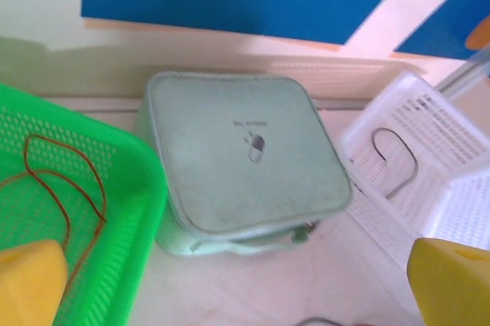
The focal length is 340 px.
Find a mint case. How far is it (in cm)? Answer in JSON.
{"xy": [238, 157], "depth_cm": 42.1}
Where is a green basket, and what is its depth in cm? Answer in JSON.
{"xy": [138, 209], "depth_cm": 35.5}
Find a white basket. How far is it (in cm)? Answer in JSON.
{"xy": [438, 209], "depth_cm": 62.6}
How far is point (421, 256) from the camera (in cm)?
8.8
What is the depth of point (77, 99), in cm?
49.5
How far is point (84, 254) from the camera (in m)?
0.372
